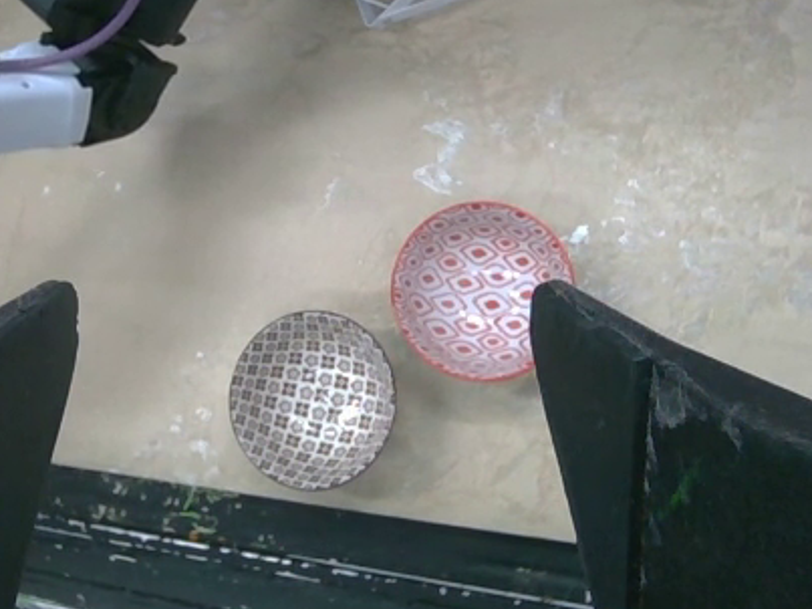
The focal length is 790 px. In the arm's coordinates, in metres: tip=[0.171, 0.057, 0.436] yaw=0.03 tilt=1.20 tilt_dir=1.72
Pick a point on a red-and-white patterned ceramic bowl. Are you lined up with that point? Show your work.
Red-and-white patterned ceramic bowl: pixel (470, 265)
Spot straight below the gripper: (482, 410)
Error right in the image ≈ 0.000 m
Error up in the image ≈ 0.097 m
Image right, in the arm's axes = (cos(yaw), sin(yaw)) = (cos(0.03), sin(0.03)) = (1.000, 0.030)
Image up, in the arm's axes = (-sin(yaw), cos(yaw)) = (-0.030, 1.000)
Move = error right * image right + error up * image up = 0.000 * (1.000, 0.030) + 0.097 * (-0.030, 1.000) = (-0.003, 0.097) m
Goal = tip + move = (0.171, 0.057) + (-0.003, 0.097) = (0.168, 0.154) m
Distance to move = sqrt((-0.003)^2 + 0.097^2) = 0.097 m
Lined up (within 0.02 m)? 0.097 >= 0.02, so no
